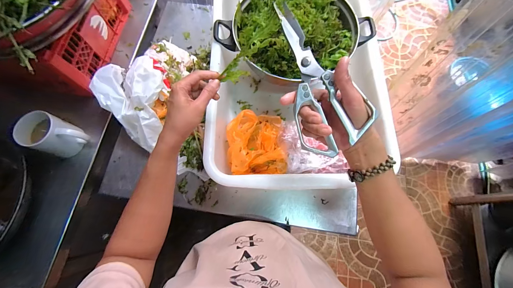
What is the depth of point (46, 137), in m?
0.47
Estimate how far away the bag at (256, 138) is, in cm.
50.8
